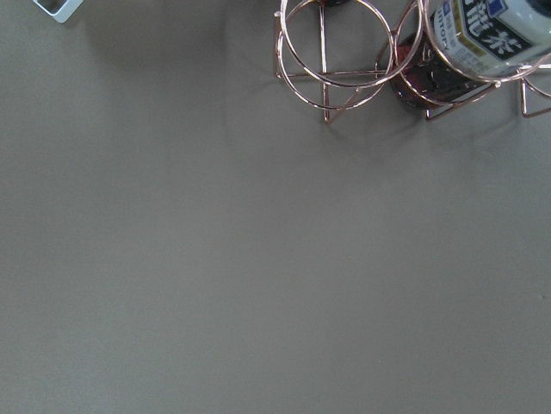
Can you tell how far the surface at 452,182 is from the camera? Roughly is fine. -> 0.36 m
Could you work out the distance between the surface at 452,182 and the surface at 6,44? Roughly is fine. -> 0.41 m
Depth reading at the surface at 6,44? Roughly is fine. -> 0.34 m
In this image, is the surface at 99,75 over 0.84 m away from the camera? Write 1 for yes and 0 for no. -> 0
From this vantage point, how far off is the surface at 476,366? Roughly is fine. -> 0.36 m
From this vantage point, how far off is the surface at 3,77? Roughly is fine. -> 0.34 m
